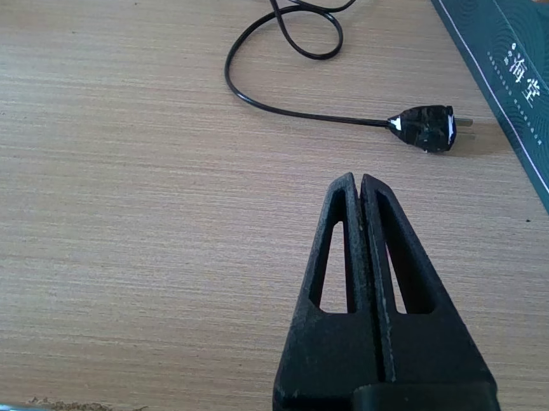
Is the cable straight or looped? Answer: The cable is looped near the top of the photo.
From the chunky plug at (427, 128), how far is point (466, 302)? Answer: Around 4.3 inches
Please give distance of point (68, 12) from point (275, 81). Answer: Around 7.6 inches
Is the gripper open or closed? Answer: The gripper is closed.
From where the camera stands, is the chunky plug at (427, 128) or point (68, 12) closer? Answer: The chunky plug at (427, 128)
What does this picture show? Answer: A black gripper points over a light wood-grain table, with a black cable and plug lying beyond it and a dark green item with pale characters at the right edge.
